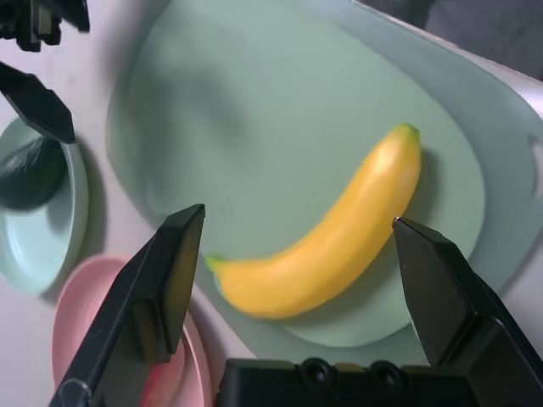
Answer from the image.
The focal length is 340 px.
Measured from the camera, the closer of the spot at 233,178 and the spot at 94,223 is the spot at 233,178.
Relative to the camera, the spot at 36,36 sits at a depth of 9.8 inches.
Taking depth into account, the spot at 94,223 and the spot at 525,151 are 13.8 inches apart.
From where the picture was taken, the spot at 269,141 is about 9.1 inches away.
The spot at 170,303 appears at a camera distance of 3.4 inches.
